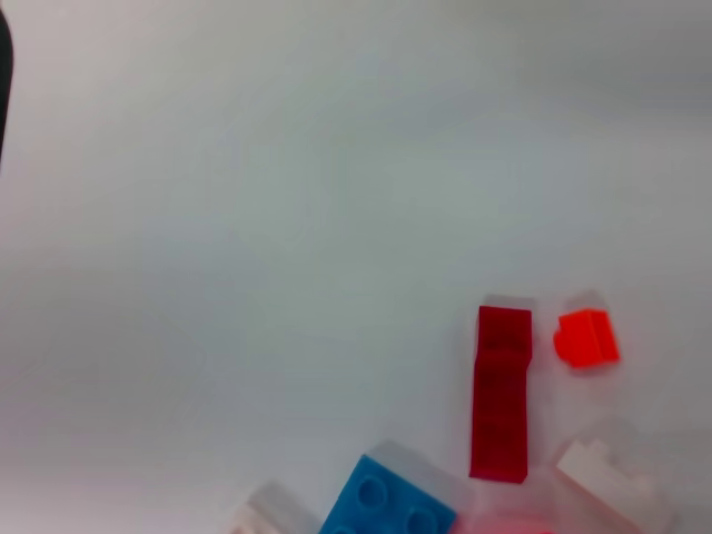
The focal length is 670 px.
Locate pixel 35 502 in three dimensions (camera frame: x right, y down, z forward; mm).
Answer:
(-97, 68, 201)

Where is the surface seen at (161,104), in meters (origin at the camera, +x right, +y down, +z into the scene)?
(-0.069, -0.057, 0.232)

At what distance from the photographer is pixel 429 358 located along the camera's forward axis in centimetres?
20.3

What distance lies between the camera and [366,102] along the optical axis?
8.87 inches

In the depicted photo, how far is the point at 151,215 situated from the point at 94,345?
0.148ft

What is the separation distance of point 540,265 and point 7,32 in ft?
0.669

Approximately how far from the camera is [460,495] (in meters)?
0.193

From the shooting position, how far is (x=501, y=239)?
0.210 meters

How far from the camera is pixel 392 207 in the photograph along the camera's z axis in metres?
0.216

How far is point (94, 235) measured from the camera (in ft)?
0.727

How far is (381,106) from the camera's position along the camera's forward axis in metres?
0.225

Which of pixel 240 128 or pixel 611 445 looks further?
pixel 240 128

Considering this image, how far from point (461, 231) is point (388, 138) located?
40mm

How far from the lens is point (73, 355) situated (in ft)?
0.695

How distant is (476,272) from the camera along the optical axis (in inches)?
8.21

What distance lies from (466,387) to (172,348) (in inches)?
3.58

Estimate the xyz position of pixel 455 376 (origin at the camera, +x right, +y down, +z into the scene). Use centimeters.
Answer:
(2.8, 3.1, 20.1)

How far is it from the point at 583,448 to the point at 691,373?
0.042 meters

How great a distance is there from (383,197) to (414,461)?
8.2 cm
